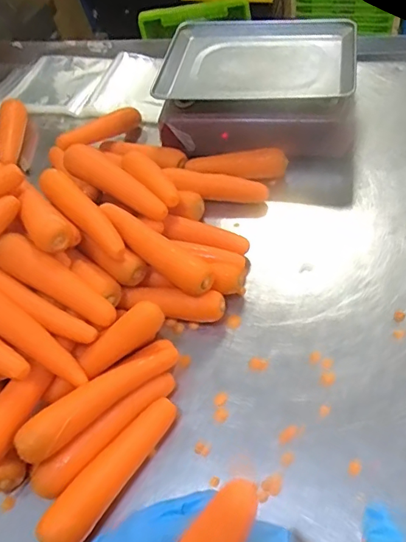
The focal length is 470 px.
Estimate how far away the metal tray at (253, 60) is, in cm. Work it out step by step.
Endpoints: (163, 63), (356, 60)
Real size ≈ 33.9 cm
Size in pixels = √((356 − 163)² + (63 − 60)²) = 193 px
Depth = focal length × real size / size in pixels = 470 × 33.9 / 193 = 82.6 cm
